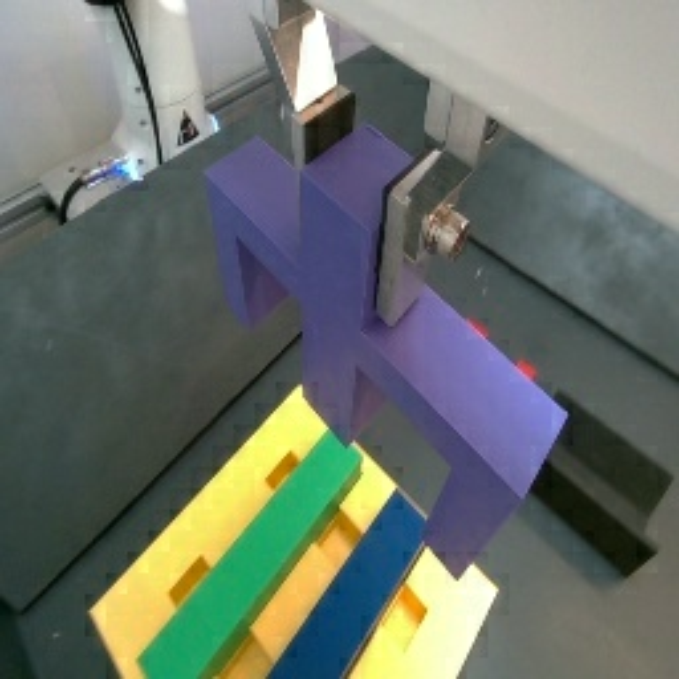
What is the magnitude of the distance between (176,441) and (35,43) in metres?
0.642

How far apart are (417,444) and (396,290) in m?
0.355

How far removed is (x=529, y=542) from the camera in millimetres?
410

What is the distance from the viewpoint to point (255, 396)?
0.495m

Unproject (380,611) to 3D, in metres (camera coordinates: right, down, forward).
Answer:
(0.036, 0.147, 0.302)

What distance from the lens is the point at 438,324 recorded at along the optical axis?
0.150 meters

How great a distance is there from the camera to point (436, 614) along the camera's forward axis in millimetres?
325

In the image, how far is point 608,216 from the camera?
0.549 m

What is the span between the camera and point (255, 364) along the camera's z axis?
0.500 m

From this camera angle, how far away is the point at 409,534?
33.0 cm

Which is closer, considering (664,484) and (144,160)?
(664,484)

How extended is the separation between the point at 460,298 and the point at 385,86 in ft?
0.861

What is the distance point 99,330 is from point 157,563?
0.180 meters

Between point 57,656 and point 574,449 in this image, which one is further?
point 574,449

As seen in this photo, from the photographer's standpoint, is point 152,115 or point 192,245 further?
point 152,115

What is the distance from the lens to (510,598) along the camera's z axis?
0.383 meters

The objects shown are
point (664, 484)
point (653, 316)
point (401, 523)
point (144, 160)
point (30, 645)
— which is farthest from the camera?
point (144, 160)

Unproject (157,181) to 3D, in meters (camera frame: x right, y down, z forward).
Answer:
(-0.185, -0.129, 0.441)

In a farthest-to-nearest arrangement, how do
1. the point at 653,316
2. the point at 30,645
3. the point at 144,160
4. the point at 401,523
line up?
the point at 144,160 → the point at 653,316 → the point at 30,645 → the point at 401,523

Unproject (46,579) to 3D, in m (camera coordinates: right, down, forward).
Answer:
(-0.260, 0.163, 0.376)

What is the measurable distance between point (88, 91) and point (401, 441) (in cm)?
79.1

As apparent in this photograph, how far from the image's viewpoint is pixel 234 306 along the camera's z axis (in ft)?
0.764

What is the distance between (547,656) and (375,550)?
180 millimetres
